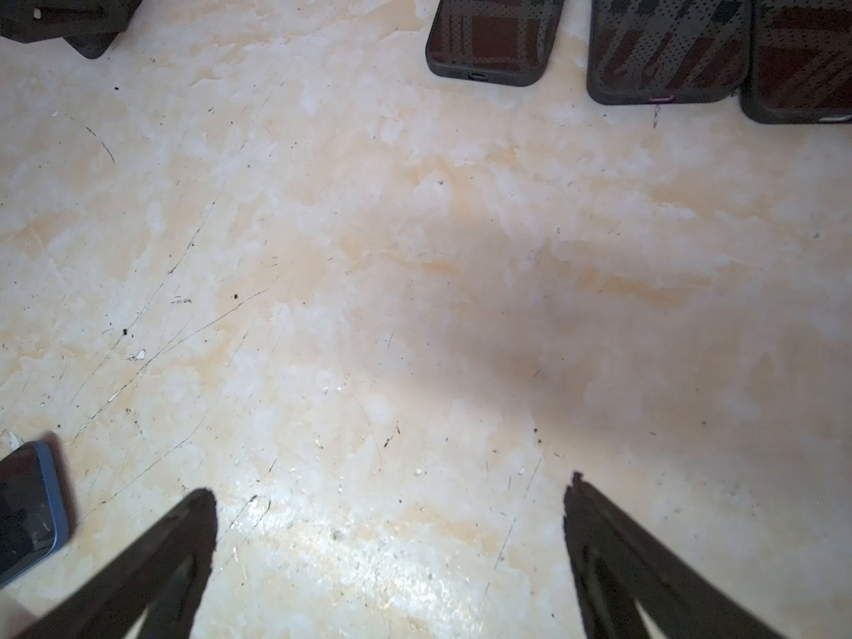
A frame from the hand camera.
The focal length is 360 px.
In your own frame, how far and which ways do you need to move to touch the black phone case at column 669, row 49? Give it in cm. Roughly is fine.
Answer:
15 cm right; 12 cm up; 17 cm forward
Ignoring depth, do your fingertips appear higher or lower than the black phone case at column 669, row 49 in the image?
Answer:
lower
